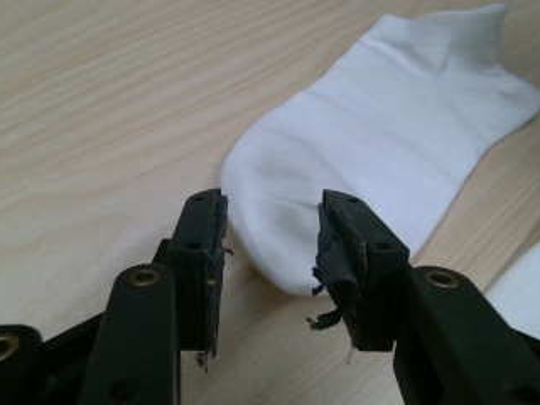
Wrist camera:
- point-to-point distance the point at (88, 178)–the point at (454, 255) (centimetres): 14.5
- distance between the point at (523, 228) and the point at (83, 235) (centimetres): 17.5
- viewer distance to the point at (523, 228) (centimetres): 16.0
- camera depth of the point at (228, 118) (centimetres): 16.3
- the point at (88, 178)-to-point at (166, 32) depth gap (centimetres): 4.8
- camera range to the point at (454, 255) (centimetres): 14.8
